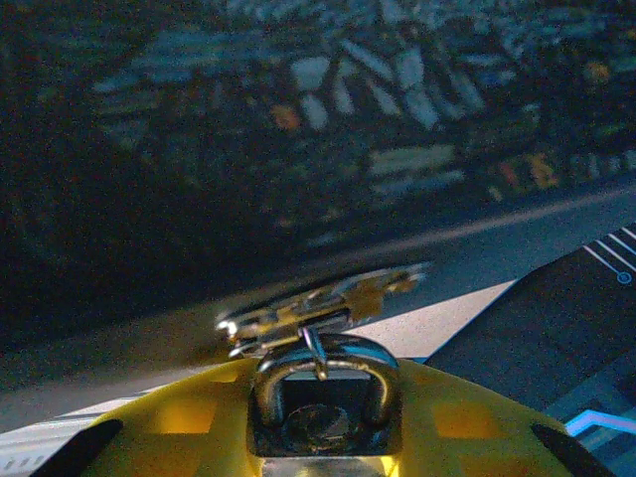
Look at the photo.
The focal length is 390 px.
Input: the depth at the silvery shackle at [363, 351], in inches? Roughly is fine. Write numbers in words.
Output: three inches
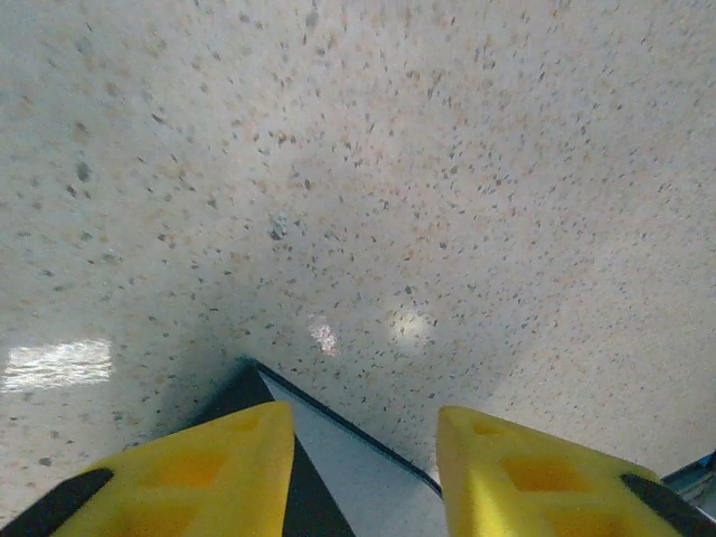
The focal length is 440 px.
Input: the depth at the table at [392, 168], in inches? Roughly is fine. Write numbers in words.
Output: seven inches
